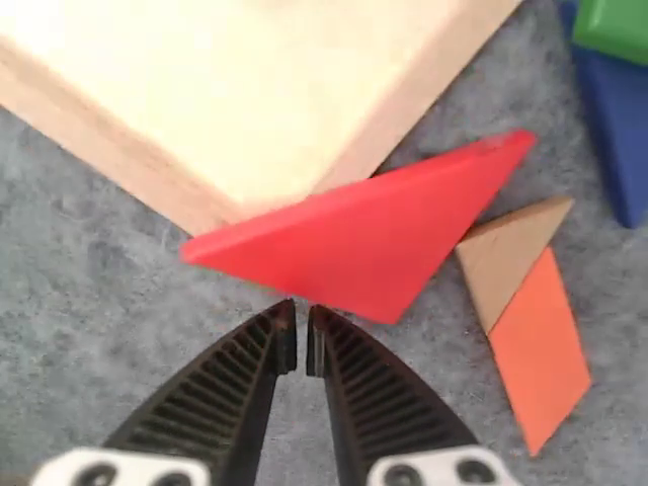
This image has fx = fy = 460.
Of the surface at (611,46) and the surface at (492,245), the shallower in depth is the surface at (611,46).
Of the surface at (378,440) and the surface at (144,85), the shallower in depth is the surface at (378,440).
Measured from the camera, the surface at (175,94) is 121 mm away.
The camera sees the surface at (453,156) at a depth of 124 mm.
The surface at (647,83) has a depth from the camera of 119 mm.
